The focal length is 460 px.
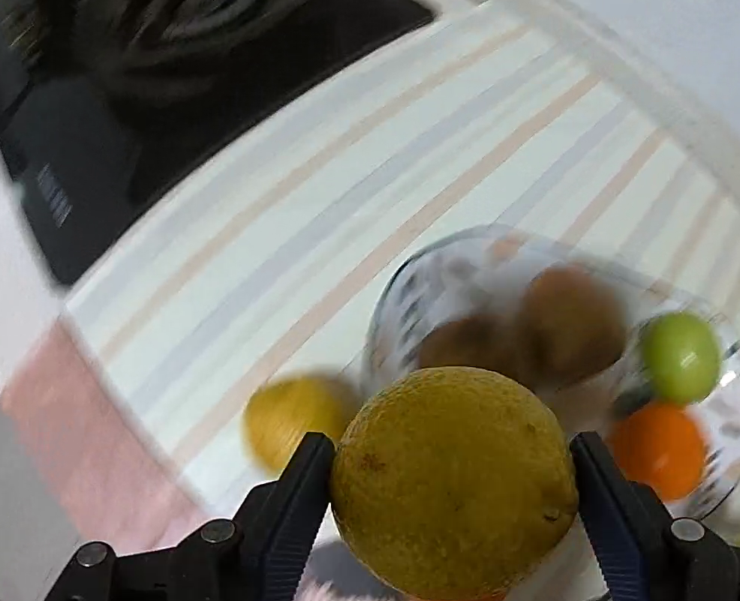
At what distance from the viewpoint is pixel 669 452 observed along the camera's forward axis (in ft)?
0.682

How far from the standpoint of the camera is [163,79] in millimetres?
336

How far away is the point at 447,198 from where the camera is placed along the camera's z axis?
0.316 metres

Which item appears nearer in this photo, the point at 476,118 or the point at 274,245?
the point at 274,245

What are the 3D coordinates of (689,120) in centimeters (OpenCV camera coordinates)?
(27.6, -16.8, 31.5)

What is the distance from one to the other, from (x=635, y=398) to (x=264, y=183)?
11.72 inches

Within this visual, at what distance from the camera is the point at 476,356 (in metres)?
0.214

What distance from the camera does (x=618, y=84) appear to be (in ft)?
1.156

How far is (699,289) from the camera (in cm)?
30.1

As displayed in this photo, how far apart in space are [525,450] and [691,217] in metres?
0.351

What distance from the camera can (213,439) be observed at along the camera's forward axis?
0.263 metres

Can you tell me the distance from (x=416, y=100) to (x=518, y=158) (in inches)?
3.71

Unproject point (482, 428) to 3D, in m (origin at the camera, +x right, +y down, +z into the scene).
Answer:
(0.023, 0.027, 0.093)

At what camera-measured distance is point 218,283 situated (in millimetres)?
293

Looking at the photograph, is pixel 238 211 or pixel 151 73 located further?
pixel 151 73

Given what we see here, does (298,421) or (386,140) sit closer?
(298,421)

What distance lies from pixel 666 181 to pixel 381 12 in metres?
0.305

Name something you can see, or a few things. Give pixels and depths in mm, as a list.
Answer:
- plate (738, 408): 247 mm
